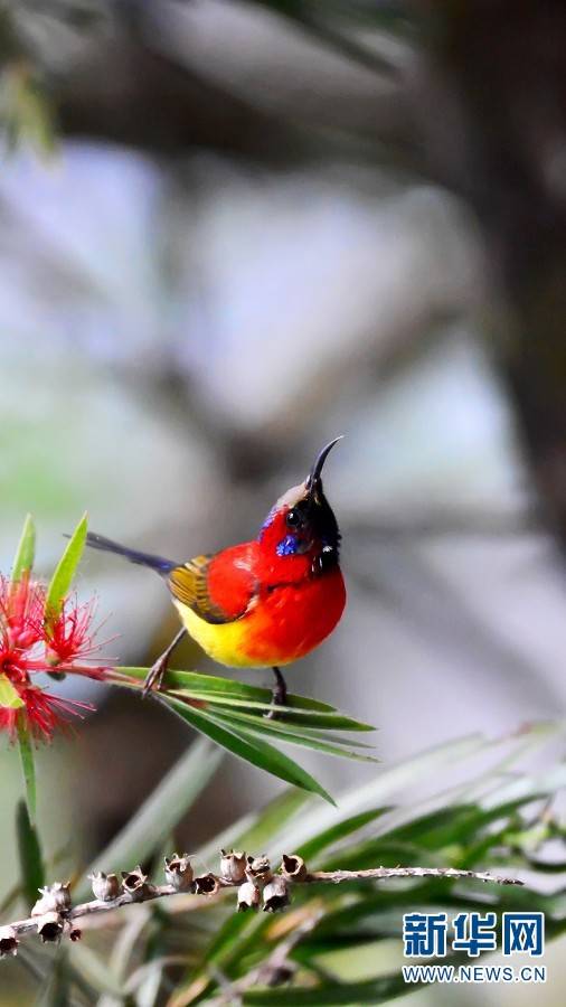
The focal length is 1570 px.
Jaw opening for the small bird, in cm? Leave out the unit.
4.1
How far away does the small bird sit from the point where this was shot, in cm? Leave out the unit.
49.5
